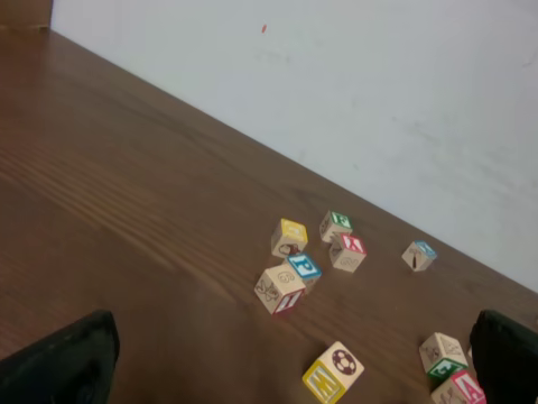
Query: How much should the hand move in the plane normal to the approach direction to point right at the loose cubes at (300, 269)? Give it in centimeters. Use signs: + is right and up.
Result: 0.9, -13.9
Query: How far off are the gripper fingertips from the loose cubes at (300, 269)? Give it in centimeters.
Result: 25.4
